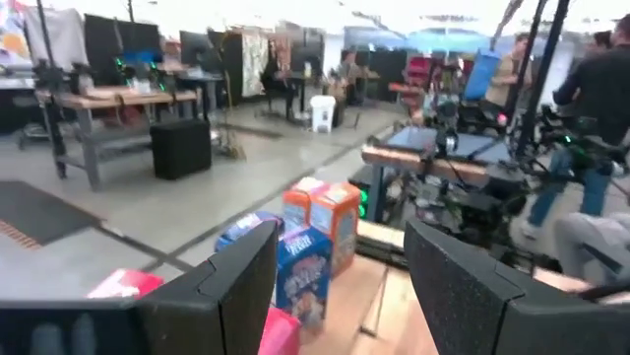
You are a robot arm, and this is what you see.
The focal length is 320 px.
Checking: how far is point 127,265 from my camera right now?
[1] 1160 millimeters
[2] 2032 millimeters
2
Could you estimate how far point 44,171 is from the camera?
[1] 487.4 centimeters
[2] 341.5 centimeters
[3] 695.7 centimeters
2
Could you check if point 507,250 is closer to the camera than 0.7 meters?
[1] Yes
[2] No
1
